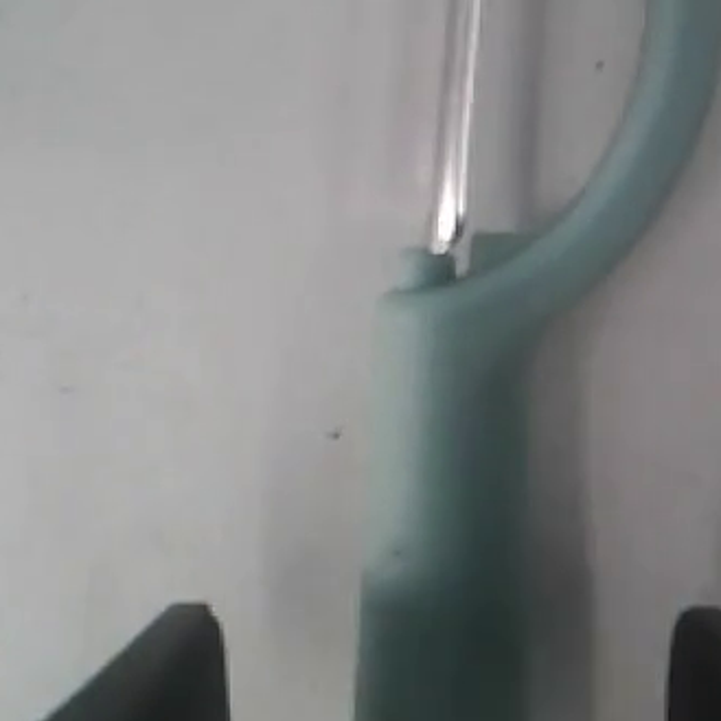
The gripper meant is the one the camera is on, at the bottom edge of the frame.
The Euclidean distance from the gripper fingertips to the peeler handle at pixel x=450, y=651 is 0.6 centimetres.
